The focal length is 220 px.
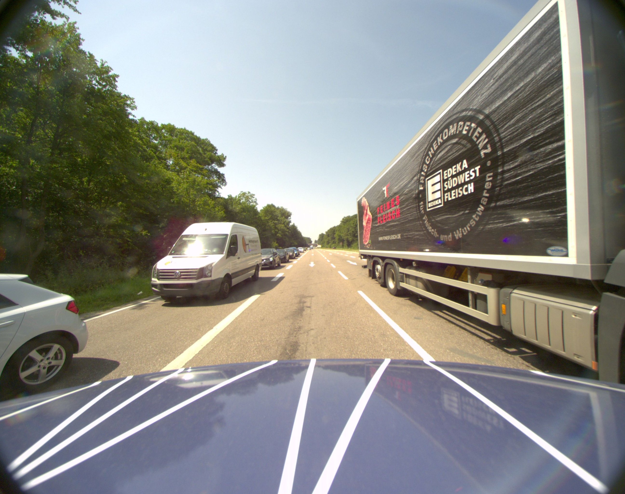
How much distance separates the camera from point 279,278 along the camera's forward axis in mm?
11891

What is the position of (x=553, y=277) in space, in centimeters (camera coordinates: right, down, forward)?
(227, 27, 208)

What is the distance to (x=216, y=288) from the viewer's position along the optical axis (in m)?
6.32

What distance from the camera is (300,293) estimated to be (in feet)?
26.1

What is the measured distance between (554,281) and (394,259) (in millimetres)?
3913

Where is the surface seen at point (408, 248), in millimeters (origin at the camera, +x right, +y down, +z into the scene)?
(2188, -24, 5057)

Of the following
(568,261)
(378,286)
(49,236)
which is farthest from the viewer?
(49,236)

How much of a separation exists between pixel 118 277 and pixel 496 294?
12.3 metres

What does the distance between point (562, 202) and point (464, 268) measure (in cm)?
154

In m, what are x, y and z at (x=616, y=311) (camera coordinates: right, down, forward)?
(2.31, 0.47, 1.67)

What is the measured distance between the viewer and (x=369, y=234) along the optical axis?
324 inches

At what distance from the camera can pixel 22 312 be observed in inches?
98.1

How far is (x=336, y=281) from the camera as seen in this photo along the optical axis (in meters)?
10.4

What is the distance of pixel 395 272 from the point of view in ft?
19.9

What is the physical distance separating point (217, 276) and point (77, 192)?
618 inches

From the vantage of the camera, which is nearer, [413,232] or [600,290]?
[600,290]

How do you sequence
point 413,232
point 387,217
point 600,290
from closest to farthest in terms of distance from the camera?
point 600,290 < point 413,232 < point 387,217

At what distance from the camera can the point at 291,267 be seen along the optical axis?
699 inches

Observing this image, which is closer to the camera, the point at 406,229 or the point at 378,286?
the point at 406,229

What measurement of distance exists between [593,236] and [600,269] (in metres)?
0.27

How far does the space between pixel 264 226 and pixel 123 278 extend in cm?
5553

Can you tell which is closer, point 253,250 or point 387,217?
point 387,217

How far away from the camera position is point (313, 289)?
8.64m
